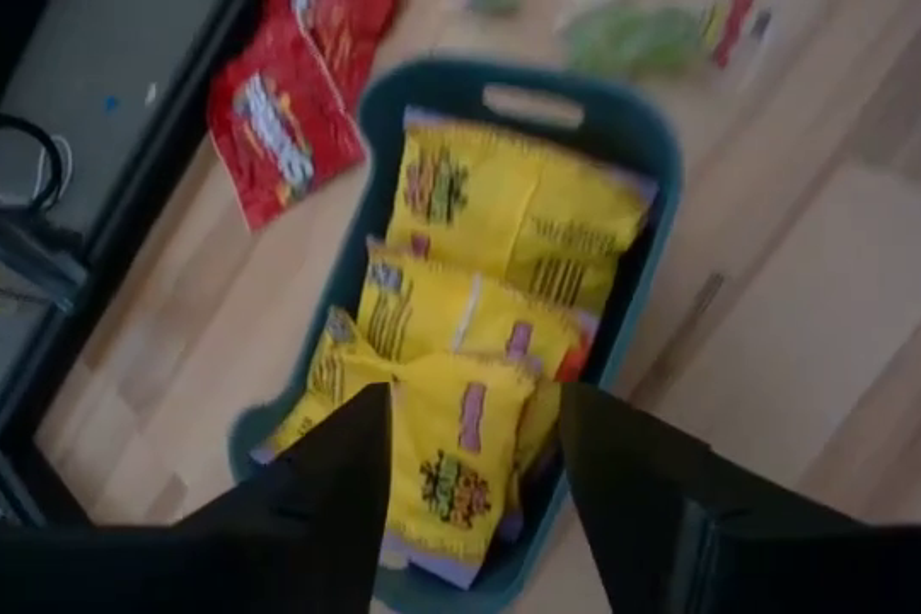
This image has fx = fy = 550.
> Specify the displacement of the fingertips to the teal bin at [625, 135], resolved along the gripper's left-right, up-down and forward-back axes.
right 4.7 cm, up 4.9 cm, forward 6.4 cm
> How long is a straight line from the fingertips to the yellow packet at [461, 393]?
4.6 cm
